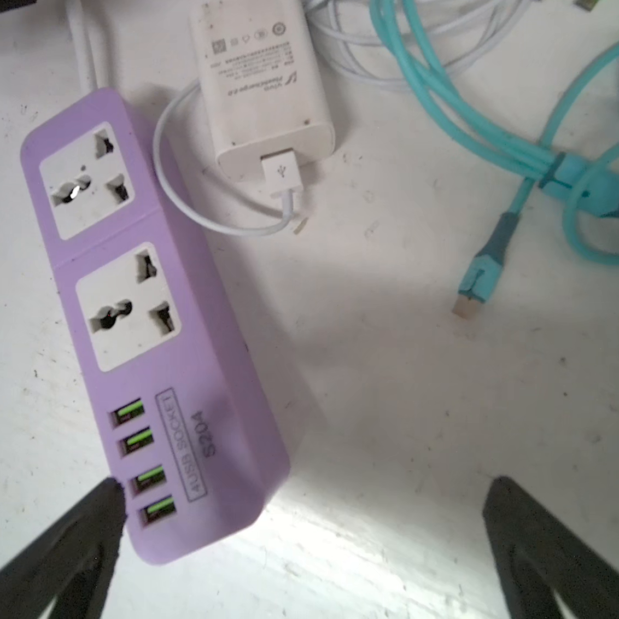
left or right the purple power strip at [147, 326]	Left.
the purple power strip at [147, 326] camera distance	13 cm.
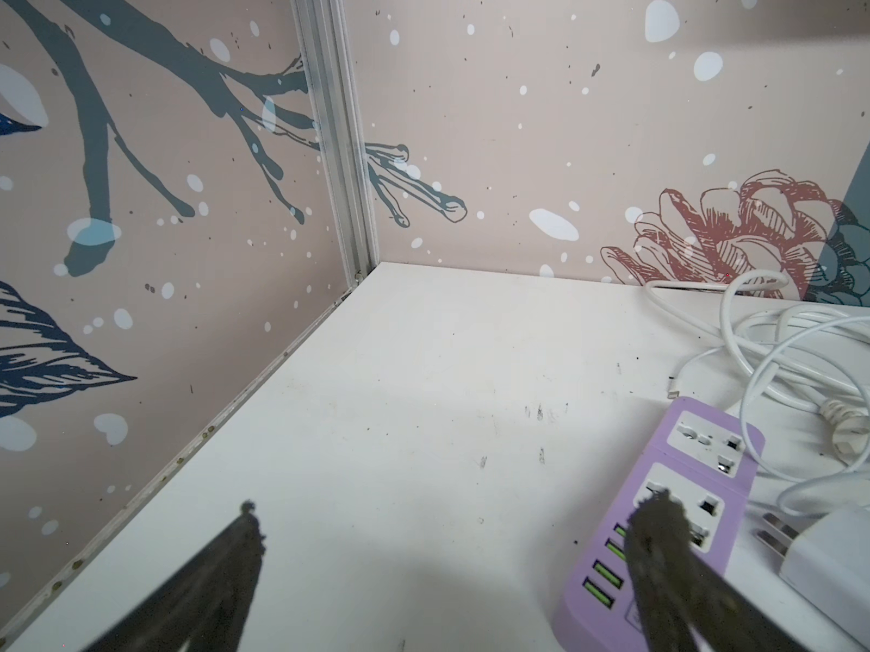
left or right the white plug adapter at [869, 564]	Right.
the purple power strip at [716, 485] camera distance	19 cm.
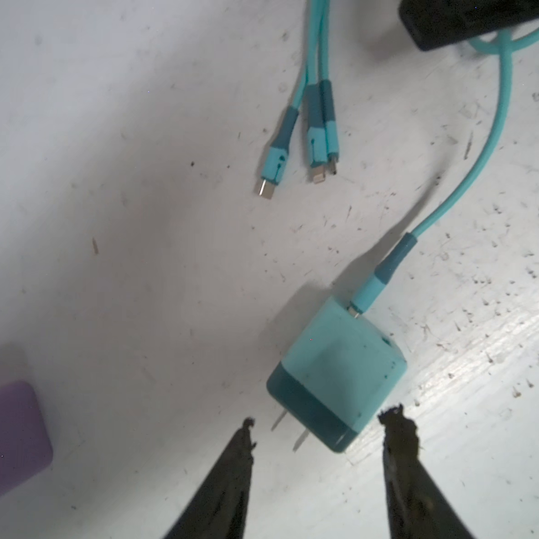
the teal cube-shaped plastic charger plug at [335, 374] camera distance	12 cm.
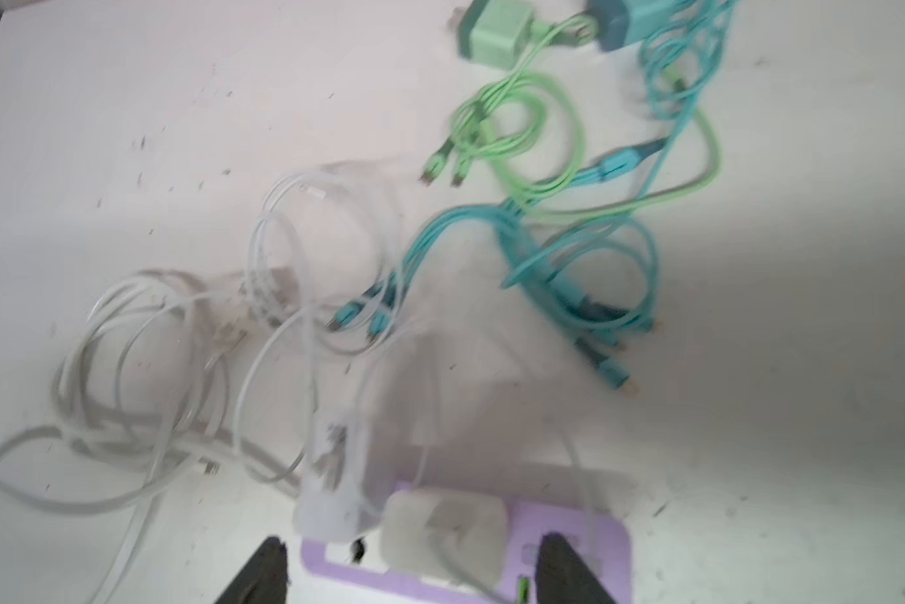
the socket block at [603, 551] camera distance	22 cm.
